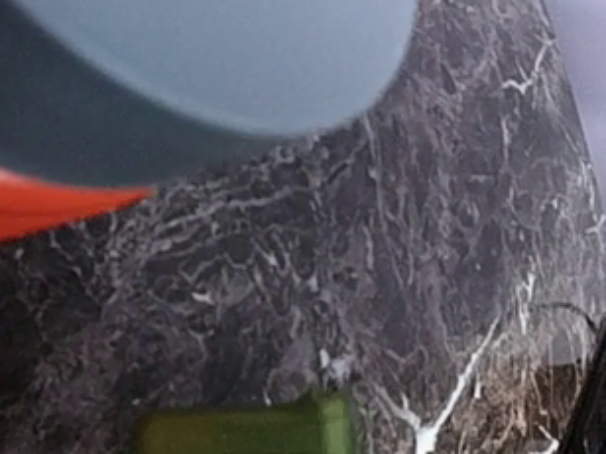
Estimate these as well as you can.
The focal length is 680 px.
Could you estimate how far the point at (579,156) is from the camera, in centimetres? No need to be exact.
The camera is 55 cm from the point at (579,156).
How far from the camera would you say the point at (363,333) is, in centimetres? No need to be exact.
It's 24 cm away.
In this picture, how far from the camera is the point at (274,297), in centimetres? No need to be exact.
That's 20 cm.
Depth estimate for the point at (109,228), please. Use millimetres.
The camera is 156 mm from the point at (109,228).
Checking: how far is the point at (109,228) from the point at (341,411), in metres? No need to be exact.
That's roughly 0.10 m.
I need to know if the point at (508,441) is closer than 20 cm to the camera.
No
